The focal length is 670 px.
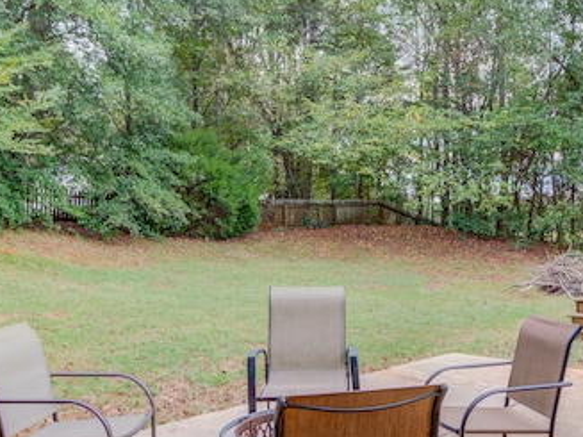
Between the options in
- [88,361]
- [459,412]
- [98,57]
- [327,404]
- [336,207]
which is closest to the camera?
[327,404]

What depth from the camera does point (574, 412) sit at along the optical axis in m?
3.98

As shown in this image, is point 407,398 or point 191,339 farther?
point 191,339

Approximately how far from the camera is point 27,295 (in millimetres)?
8404

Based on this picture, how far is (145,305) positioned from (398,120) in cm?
883

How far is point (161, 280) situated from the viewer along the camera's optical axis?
10.4 meters

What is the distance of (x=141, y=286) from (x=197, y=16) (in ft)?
27.2

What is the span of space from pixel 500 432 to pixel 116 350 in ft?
13.6

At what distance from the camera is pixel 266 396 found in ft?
10.7

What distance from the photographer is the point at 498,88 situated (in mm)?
15773

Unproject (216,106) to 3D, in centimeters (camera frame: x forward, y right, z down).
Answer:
(1783, -194, -294)

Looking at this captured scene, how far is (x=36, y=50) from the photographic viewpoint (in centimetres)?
1300

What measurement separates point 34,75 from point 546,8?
10689 millimetres

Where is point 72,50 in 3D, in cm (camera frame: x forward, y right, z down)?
(1348, -427, -327)

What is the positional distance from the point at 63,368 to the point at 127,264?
21.1ft

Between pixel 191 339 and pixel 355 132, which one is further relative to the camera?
pixel 355 132

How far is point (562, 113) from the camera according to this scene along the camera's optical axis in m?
14.5

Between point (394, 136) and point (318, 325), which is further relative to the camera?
point (394, 136)

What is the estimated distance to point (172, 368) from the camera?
18.0 ft

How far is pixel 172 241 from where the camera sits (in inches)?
574

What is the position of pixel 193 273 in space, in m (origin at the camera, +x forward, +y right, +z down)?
(11.37, -1.64, 0.94)

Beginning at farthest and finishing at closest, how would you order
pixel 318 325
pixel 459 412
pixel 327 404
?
pixel 318 325 → pixel 459 412 → pixel 327 404

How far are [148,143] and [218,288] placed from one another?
584cm
